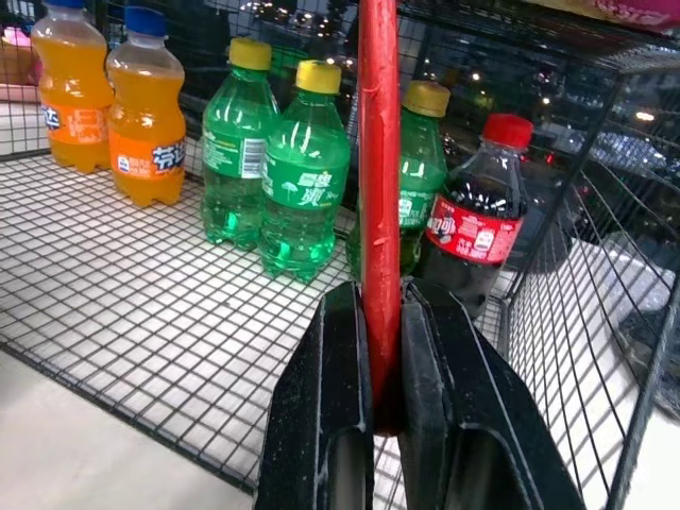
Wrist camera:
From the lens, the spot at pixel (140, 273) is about 0.31 m away.
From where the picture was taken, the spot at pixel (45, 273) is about 0.28 m away.
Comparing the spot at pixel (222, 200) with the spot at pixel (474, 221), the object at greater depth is the spot at pixel (222, 200).
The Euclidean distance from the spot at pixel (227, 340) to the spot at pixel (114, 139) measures 0.21 m.
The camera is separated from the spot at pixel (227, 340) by 0.27 m.
